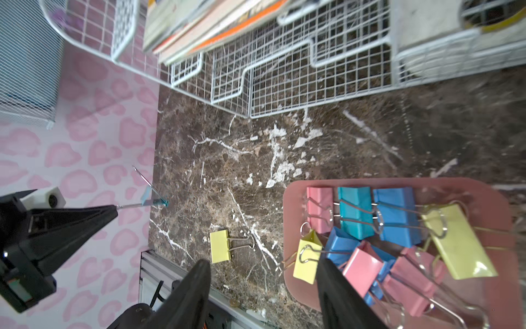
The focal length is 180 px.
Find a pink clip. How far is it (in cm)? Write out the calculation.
Position in the image: (320, 199)
Edges: (307, 210), (333, 210)
Size in the image = 333 - 307 = 26 px
True size ≈ 3.5 cm
Depth = focal length * true size / size in the image = 180 * 3.5 / 26 = 24.2 cm
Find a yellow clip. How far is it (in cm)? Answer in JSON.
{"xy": [466, 259], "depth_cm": 14.3}
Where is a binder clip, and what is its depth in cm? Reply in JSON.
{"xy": [220, 244], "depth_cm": 34.2}
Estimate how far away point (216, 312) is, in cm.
34.4
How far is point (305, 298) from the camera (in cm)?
25.1
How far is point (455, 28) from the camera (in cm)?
14.3
